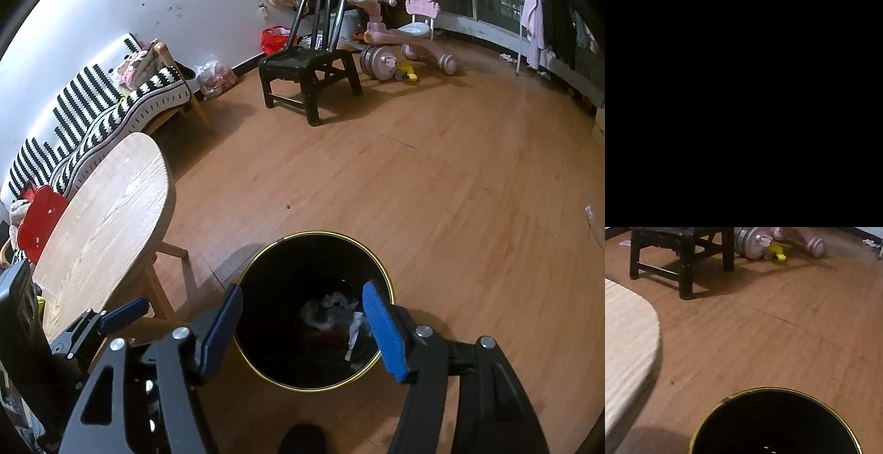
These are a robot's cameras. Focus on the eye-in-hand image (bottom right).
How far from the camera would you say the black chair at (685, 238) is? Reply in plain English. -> The distance between the lens and the black chair at (685, 238) is 897 mm.
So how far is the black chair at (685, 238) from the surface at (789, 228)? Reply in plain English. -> The direct distance between the black chair at (685, 238) and the surface at (789, 228) works out to 871 mm.
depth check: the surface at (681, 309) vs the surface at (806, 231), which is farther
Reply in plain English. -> Of the surface at (681, 309) and the surface at (806, 231), the more distant from the viewpoint is the surface at (806, 231).
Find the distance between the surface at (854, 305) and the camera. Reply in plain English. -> The camera's distance to the surface at (854, 305) comes out to 1160 mm.
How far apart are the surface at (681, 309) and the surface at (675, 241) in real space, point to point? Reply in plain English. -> The 3D distance between the surface at (681, 309) and the surface at (675, 241) comes to 297 mm.
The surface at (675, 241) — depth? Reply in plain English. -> The surface at (675, 241) is at a depth of 943 mm.
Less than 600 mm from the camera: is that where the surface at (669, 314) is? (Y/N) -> N.
